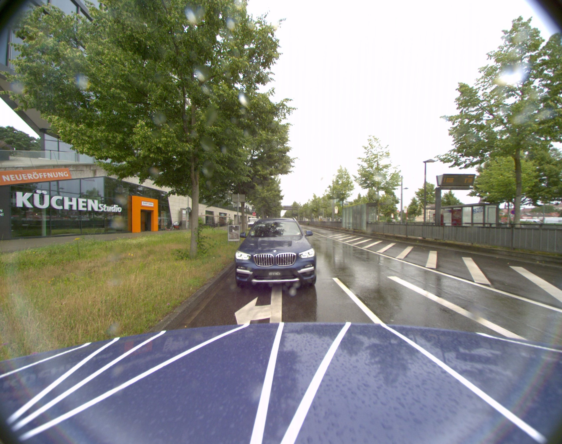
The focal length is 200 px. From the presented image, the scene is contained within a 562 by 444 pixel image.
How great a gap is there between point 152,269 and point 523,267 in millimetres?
10845

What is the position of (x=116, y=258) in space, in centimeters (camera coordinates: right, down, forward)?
(-608, 125, 726)

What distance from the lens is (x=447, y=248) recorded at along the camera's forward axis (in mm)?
9376

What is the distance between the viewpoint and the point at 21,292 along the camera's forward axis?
3887 millimetres

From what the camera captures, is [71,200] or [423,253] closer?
[423,253]

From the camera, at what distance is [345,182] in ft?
86.6

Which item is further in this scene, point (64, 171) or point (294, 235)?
point (64, 171)

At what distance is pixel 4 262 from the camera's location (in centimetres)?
585

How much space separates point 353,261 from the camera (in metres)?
7.87

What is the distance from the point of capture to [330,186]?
2760 centimetres

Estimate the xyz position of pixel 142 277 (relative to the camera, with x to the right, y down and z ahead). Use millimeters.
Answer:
(-3405, 1299, 4799)

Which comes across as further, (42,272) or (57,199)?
(57,199)

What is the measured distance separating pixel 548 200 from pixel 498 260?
28.2 metres

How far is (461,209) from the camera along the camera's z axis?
22202mm

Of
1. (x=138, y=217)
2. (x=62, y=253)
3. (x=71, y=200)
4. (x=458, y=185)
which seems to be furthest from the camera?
(x=138, y=217)

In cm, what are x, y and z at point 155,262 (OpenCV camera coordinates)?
(-430, 131, 671)

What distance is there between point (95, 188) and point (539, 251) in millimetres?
87537

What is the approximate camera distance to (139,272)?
5.30 metres

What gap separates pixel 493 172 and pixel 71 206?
3505cm

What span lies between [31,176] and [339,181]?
2788cm

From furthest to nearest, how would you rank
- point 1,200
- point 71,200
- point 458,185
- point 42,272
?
point 71,200 > point 1,200 > point 458,185 > point 42,272

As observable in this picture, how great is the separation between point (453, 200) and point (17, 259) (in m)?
49.8

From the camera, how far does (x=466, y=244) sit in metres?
8.59
